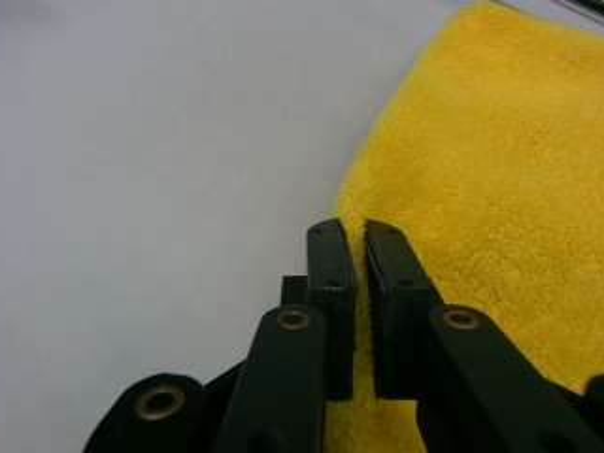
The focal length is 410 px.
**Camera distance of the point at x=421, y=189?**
about 5.0in

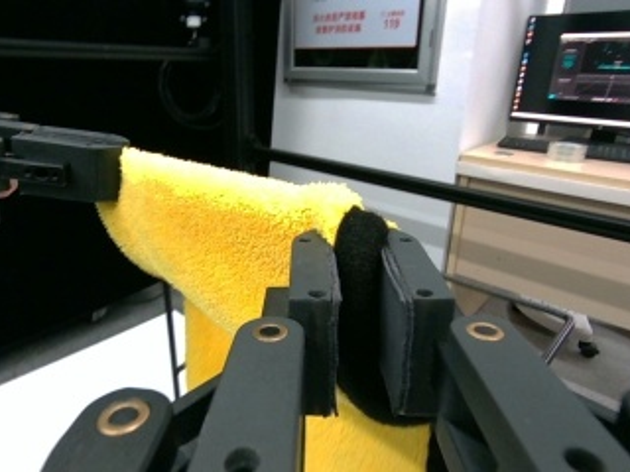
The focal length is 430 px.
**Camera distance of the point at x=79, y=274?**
about 61.5in

